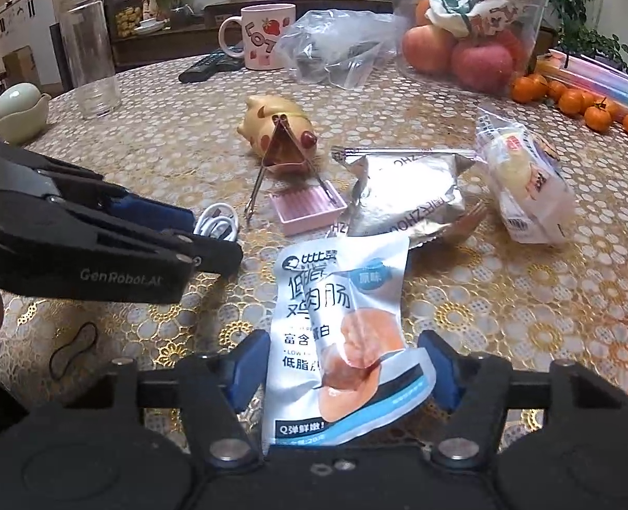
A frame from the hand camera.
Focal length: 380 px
Looking at this photo, what's the depth of the spot at pixel 67,209, in centimeters? Answer in a sentence.

The depth is 12.4 centimeters.

Which is closer: the spot at pixel 543,364, the spot at pixel 269,195? Tell me briefly.

Closer: the spot at pixel 543,364

Please estimate how far the spot at pixel 443,372 lies from the spot at pixel 543,364. Measure in centimeters. Tell me briefly.

Roughly 8.7 centimeters.

How far is the spot at pixel 216,359 away from the spot at pixel 562,419, in centimeters? Tell me briefly.

Just about 8.5 centimeters.

the spot at pixel 562,419 further from lens than the spot at pixel 443,372
Answer yes or no.

no

